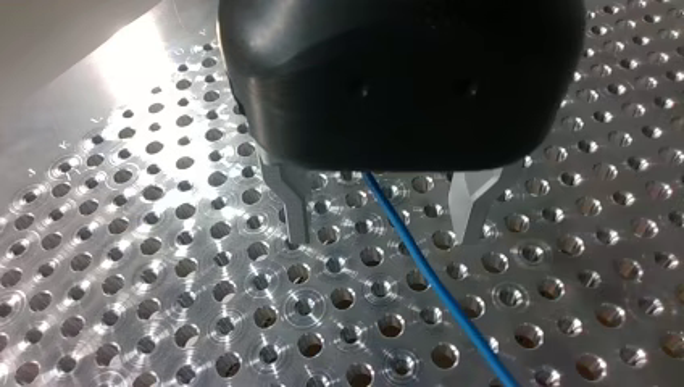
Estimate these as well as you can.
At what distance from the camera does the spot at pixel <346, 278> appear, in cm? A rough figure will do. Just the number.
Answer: 18
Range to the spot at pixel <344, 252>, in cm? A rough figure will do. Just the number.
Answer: 19
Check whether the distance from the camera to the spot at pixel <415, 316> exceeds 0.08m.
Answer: yes
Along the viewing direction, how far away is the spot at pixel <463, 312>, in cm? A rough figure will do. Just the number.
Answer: 17
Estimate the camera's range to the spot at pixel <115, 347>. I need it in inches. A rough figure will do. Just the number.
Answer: 7
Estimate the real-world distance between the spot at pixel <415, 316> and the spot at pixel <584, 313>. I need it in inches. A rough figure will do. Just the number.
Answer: 2
